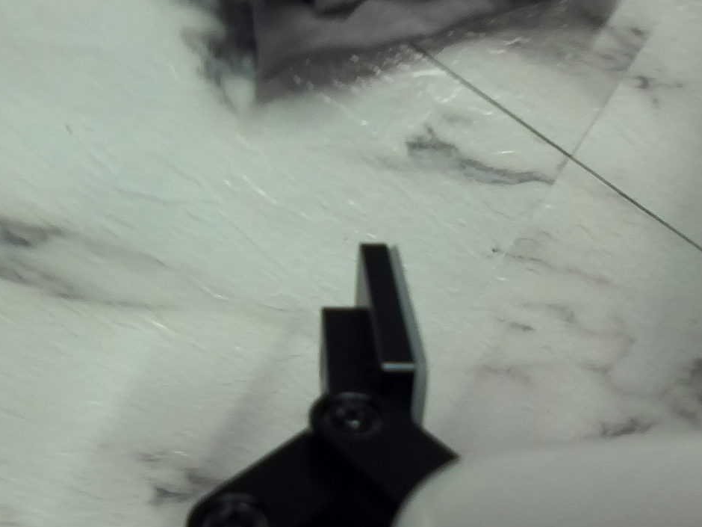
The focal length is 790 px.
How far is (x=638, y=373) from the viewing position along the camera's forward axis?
1.285 ft

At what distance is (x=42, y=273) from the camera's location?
0.271m

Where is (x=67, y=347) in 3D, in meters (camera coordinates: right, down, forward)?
(-0.105, 0.031, 0.283)

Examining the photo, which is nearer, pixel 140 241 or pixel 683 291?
pixel 140 241

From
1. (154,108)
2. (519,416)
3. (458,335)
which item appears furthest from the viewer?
(519,416)

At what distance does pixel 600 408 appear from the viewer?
390mm

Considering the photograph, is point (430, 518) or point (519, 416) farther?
point (519, 416)

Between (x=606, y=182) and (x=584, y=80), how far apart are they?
0.047m

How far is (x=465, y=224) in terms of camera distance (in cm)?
32.8

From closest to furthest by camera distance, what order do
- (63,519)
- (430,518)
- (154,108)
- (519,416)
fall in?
(430,518), (154,108), (63,519), (519,416)

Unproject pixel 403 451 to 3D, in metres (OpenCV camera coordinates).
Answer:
(0.007, 0.024, 0.101)

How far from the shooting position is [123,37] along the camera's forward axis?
0.256m

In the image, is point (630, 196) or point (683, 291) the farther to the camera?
point (683, 291)

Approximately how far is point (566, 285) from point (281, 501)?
279mm

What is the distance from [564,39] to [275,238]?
0.137 m

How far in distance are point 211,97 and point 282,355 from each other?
0.352 feet

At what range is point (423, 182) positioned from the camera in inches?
12.39

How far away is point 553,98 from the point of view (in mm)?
323

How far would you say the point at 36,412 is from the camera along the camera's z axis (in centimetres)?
28.7

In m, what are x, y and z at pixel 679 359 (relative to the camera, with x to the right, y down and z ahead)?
(0.159, 0.047, 0.399)

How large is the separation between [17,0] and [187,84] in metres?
0.060

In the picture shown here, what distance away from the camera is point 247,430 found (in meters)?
0.323

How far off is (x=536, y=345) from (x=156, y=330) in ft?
0.564
